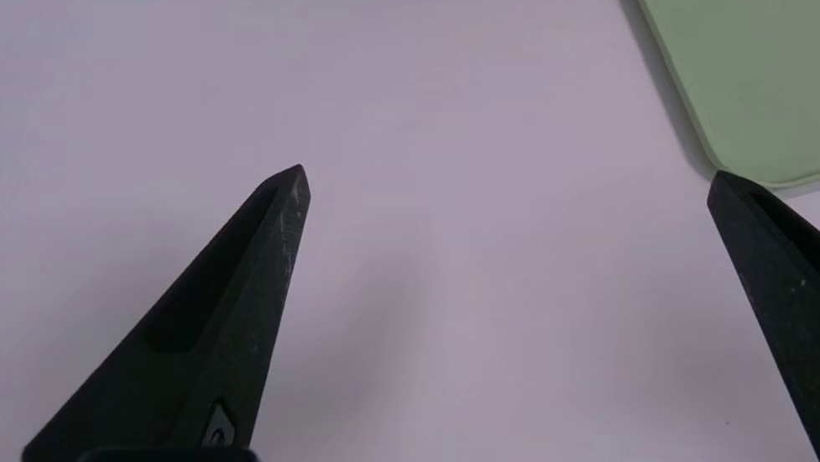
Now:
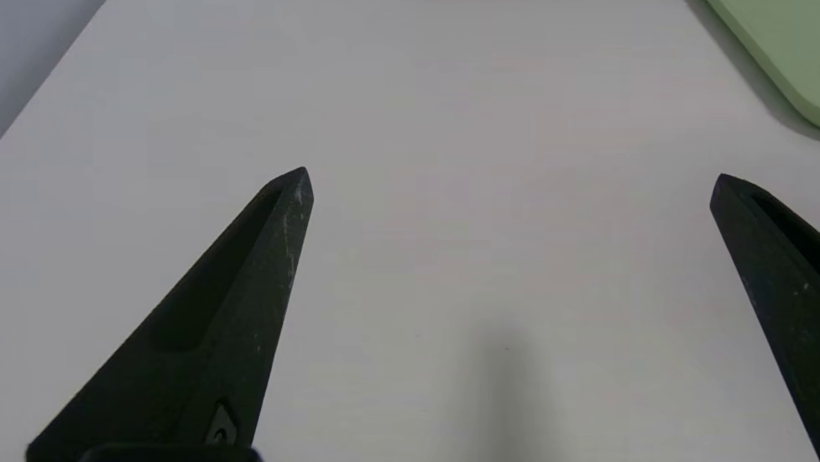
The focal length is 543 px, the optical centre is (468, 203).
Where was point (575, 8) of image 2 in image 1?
[496, 7]
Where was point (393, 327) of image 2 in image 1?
[370, 452]
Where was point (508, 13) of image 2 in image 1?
[425, 23]
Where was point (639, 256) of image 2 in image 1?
[564, 352]
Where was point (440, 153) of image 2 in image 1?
[380, 249]
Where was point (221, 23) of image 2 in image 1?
[108, 69]
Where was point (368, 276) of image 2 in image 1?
[341, 404]
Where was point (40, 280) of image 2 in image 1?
hidden
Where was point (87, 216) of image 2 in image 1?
[66, 368]
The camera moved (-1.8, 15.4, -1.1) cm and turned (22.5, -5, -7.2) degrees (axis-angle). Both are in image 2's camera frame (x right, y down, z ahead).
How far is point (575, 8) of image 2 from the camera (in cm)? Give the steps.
Same point in image 1: (496, 7)
Lens distortion: small
Without the rotation = (496, 7) rotated by (-22.5, 5, 7.2) degrees = (551, 235)
Shift in y = 235 − 8 = 227 px
Pixels from centre = 235 − 203 = 32 px
Depth = (focal length × move down − pixels from centre × move ahead) / shift = (543 × 15.4 − 32 × (-1.1)) / 227 = (8362.2 − (-35.2)) / 227 = 8397.4 / 227 = 37.0 cm
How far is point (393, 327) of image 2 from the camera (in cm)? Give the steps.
Same point in image 1: (370, 452)
Lens distortion: small
Without the rotation = (370, 452) rotated by (-22.5, 5, 7.2) degrees = (339, 760)
Shift in y = 760 − 327 = 433 px
Pixels from centre = 760 − 203 = 557 px
Depth = (focal length × move down − pixels from centre × move ahead) / shift = (543 × 15.4 − 557 × (-1.1)) / 433 = (8362.2 − (-612.7)) / 433 = 8974.9 / 433 = 20.7 cm
